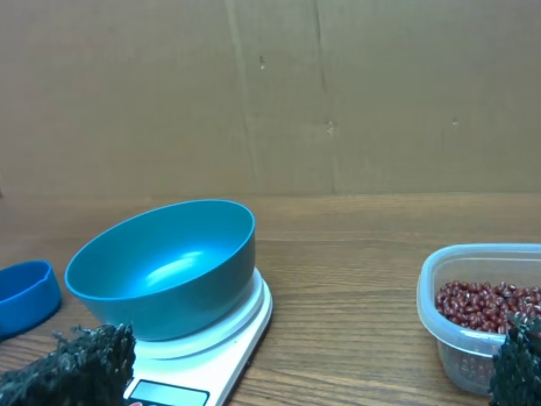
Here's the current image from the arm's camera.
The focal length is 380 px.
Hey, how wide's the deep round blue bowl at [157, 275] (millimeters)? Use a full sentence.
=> The width across the deep round blue bowl at [157, 275] works out to 138 millimeters.
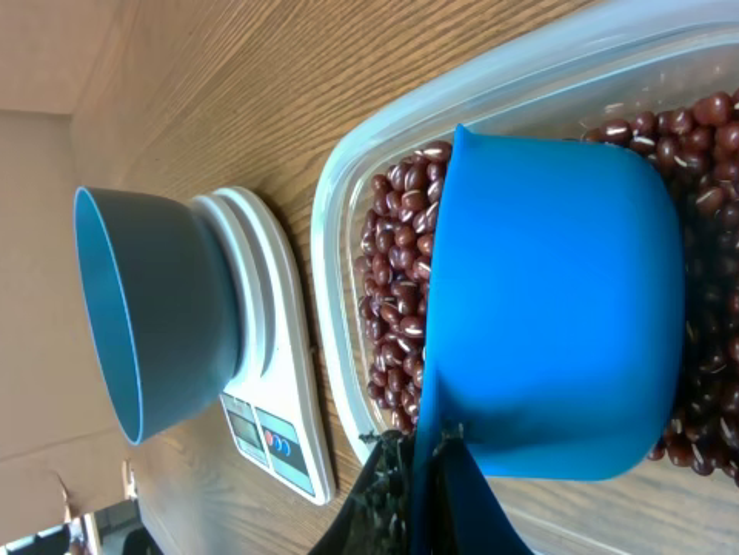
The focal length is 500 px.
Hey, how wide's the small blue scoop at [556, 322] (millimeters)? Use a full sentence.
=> The width across the small blue scoop at [556, 322] works out to 50 millimeters.
